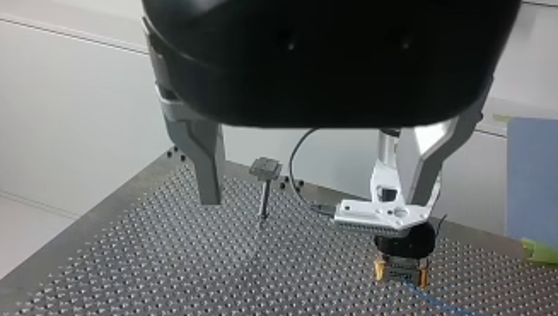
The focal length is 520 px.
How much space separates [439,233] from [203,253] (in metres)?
0.425

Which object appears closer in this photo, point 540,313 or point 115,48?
point 540,313

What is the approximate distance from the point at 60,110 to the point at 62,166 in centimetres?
21.5

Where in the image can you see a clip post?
(263, 187)

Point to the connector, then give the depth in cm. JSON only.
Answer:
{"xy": [400, 270], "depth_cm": 66.2}

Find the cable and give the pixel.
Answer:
(468, 313)

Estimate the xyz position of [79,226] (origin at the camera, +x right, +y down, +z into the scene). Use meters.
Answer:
(-0.305, 0.104, 0.790)

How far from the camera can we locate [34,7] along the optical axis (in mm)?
1757

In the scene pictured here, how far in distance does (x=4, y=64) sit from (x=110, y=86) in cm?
40.4

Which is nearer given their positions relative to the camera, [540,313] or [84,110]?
[540,313]

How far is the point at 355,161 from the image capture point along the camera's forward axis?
56.93 inches

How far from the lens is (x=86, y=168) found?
1.794 meters

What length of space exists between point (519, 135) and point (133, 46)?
1.091 meters

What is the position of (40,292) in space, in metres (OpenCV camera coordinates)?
(-0.303, 0.171, 0.656)

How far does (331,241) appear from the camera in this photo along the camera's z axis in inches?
33.49

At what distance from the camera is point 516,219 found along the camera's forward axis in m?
1.066

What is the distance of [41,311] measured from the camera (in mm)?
630

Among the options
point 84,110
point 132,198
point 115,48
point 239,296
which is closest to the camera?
point 239,296

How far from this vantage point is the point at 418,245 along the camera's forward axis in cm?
63.2

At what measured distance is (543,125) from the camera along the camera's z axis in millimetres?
1289
